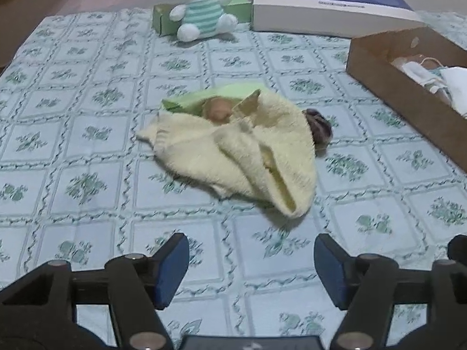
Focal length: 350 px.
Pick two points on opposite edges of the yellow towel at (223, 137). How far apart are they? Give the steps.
Actual size ≈ 19.2 cm
Edges: (156, 118), (314, 164)
Size in pixels = √((314 − 156)² + (164 − 118)²) = 165 px
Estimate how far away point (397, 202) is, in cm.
36.5
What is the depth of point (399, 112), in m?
0.486
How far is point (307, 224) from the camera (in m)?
0.344
